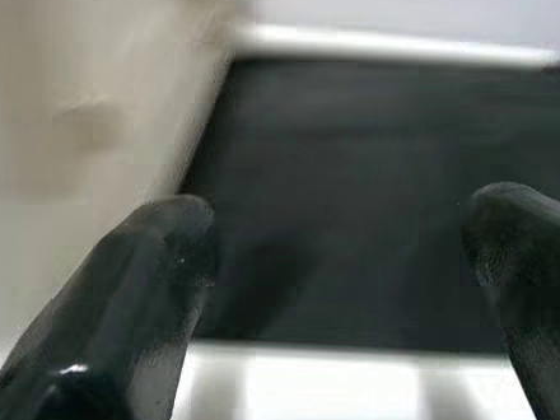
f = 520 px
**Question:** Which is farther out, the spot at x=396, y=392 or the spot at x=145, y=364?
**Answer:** the spot at x=396, y=392

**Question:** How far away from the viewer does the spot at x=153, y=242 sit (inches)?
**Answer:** about 2.9 inches

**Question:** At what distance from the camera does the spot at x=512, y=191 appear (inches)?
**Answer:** about 3.5 inches

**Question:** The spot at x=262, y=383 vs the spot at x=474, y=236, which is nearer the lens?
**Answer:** the spot at x=474, y=236

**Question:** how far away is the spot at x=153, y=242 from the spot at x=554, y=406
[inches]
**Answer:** about 2.4 inches

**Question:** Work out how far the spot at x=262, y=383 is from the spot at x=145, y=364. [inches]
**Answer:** about 4.4 inches

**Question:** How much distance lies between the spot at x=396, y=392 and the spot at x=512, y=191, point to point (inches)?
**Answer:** about 4.1 inches

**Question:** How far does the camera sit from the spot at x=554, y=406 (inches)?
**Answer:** about 2.8 inches

